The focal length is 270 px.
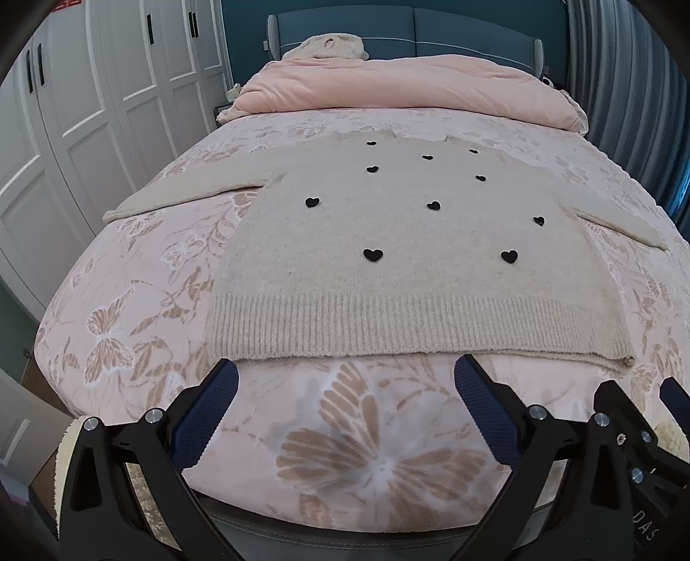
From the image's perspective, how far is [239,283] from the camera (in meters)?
0.26

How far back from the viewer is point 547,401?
0.16 m

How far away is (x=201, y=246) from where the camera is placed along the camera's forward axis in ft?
1.02

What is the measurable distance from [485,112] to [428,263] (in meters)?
1.02

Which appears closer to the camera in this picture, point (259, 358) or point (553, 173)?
point (259, 358)

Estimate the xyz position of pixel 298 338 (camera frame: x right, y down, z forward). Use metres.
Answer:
(-0.038, 0.048, 0.216)

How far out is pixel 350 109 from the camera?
0.80 m

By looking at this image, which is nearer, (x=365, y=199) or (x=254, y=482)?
(x=254, y=482)

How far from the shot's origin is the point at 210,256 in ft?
0.97

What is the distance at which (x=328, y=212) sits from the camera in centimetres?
32.7

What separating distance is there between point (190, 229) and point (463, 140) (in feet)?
1.98

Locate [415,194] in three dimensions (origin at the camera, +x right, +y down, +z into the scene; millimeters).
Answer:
(99, -120, 348)

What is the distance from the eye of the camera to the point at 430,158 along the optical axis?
441mm

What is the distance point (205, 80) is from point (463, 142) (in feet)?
5.87

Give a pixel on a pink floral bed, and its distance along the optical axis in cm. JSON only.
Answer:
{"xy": [142, 328], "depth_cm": 22.3}

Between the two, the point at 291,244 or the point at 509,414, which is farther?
the point at 291,244

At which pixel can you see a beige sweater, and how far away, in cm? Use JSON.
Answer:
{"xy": [414, 259], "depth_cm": 26.3}

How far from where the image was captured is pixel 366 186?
36.9 centimetres

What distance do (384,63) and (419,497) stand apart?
1.32 metres
